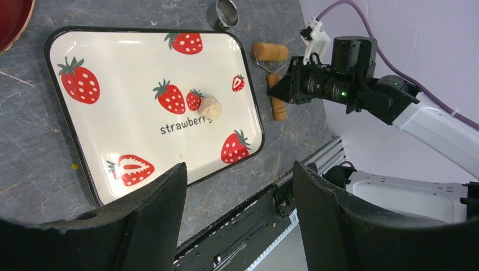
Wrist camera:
1. What's the fingertip-to-target distance if the target is the dough? Reply in plain English.
I'd put it at 303 millimeters.
2. What's the fingertip-to-target distance if the target is the strawberry tray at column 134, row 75? Reply in plain English.
I'd put it at 306 millimeters.
